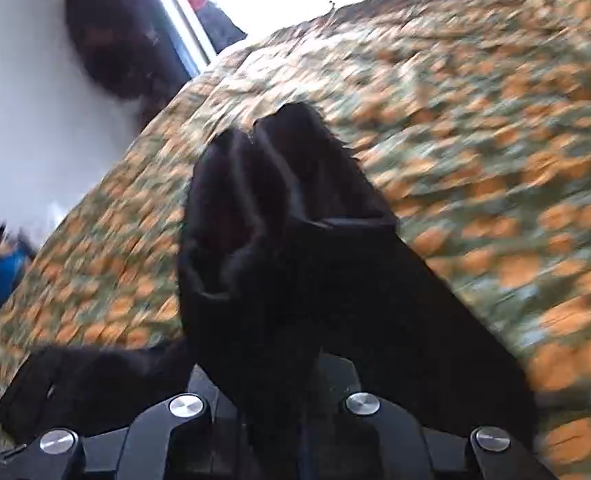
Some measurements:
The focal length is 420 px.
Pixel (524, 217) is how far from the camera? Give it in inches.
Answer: about 17.8 in
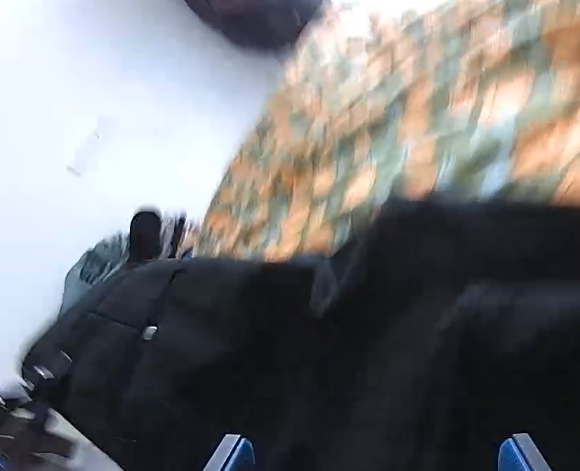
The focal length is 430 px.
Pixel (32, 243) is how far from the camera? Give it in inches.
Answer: about 68.5 in
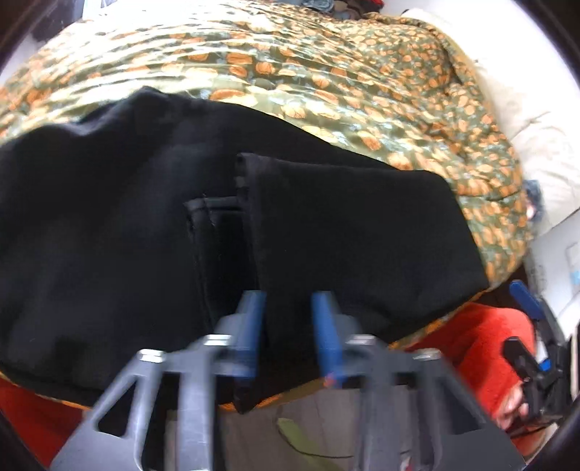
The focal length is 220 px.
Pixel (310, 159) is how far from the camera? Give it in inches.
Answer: about 7.7 in
